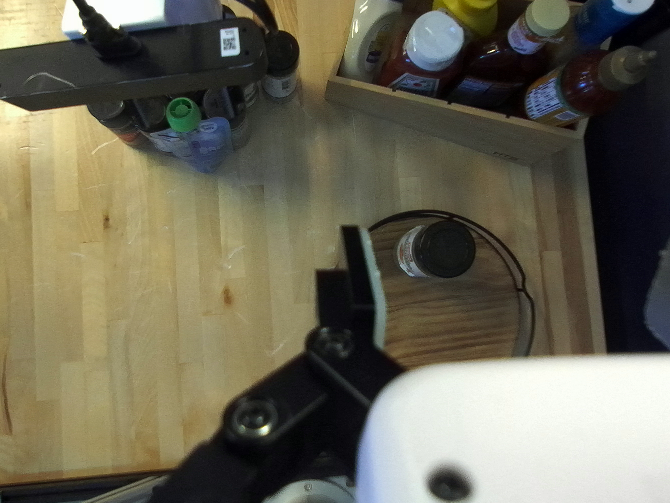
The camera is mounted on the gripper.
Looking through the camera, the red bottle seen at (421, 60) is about 517 mm away.
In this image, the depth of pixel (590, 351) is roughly 669 mm.
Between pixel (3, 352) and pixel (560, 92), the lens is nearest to pixel (560, 92).
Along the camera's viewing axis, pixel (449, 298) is 635 mm out.
